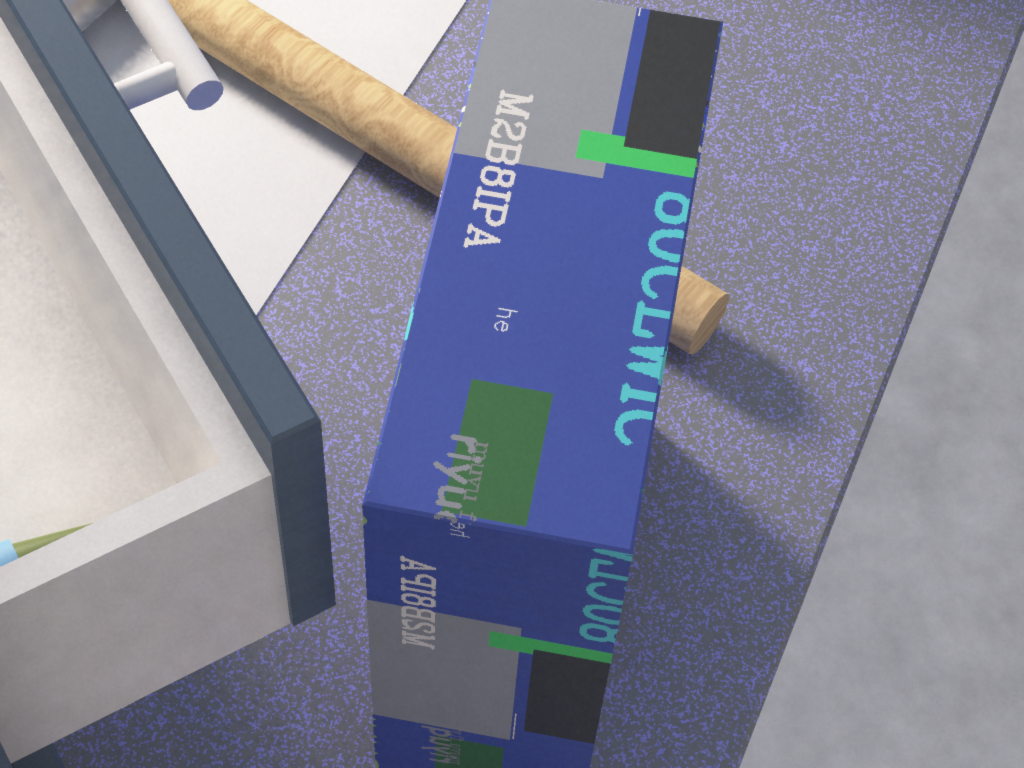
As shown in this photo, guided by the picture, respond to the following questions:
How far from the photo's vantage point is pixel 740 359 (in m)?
0.716

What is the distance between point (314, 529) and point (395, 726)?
0.104m

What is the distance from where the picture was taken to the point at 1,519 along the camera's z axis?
0.521m

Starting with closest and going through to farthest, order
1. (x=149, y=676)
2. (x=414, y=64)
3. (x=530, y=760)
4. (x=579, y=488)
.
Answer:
(x=579, y=488) < (x=149, y=676) < (x=530, y=760) < (x=414, y=64)

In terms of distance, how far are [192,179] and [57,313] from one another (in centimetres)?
20.0

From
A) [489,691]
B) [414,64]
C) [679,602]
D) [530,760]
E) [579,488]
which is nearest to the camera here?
[579,488]

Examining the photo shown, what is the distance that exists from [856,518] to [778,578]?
1.106 m

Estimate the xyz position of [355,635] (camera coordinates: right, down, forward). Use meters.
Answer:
(-0.050, 0.081, 0.656)

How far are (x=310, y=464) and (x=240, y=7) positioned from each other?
0.352m

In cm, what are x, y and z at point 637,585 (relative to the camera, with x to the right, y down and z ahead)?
(4.1, 6.6, 66.9)

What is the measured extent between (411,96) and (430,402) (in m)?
0.329

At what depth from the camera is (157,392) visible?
1.606ft

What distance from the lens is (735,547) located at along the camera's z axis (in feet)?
2.223

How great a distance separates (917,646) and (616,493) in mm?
1297

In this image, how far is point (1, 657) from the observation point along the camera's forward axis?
1.465ft

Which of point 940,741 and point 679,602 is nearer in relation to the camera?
point 679,602

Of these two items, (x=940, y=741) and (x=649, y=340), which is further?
(x=940, y=741)

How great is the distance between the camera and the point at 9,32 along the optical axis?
50.8cm

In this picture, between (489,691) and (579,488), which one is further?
(489,691)

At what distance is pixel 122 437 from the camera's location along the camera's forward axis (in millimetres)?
535

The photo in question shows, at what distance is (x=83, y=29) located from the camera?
77.1cm

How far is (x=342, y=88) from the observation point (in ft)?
2.426

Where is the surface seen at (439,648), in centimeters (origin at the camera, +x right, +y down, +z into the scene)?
(-1.8, 6.6, 50.8)
